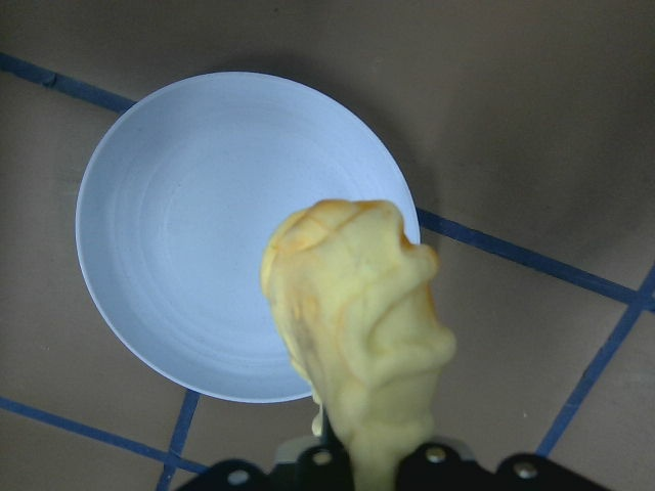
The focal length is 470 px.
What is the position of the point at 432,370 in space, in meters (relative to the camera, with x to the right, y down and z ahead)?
(0.027, 0.035, 0.129)

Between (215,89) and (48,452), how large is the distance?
0.995 feet

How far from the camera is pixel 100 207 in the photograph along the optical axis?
10.92 inches

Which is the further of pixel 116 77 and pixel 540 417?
pixel 540 417

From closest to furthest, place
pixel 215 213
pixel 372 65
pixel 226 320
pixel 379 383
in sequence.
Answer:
pixel 379 383, pixel 372 65, pixel 215 213, pixel 226 320

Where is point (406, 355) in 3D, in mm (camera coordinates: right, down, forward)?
(19, 30, 126)

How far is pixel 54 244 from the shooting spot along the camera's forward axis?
1.002ft

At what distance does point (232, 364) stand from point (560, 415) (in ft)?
0.741

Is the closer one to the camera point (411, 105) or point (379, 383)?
point (379, 383)

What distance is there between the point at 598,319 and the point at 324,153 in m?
0.202

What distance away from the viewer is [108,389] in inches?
13.22

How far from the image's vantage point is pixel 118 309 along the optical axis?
0.970 ft

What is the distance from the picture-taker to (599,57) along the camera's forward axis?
0.836ft

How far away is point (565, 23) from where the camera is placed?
25.1cm

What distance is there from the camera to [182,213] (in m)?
0.293

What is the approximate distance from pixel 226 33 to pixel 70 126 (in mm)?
110

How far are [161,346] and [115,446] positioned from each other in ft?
0.357

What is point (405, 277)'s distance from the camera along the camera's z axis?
0.130 meters

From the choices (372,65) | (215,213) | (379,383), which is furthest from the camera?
(215,213)

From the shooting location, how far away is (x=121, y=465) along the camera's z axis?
1.167ft

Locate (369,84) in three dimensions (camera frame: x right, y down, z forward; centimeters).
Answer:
(2.0, -8.9, 26.6)

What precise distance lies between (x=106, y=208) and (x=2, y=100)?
0.089 meters
